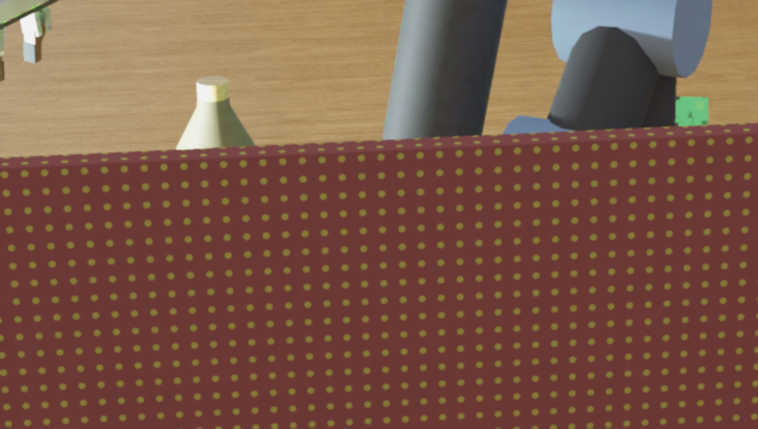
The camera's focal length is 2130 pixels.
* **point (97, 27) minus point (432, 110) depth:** 3.6 m
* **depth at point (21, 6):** 1.9 m
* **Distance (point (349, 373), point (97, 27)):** 4.1 m
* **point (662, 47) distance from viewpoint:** 1.6 m
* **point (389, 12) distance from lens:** 5.5 m
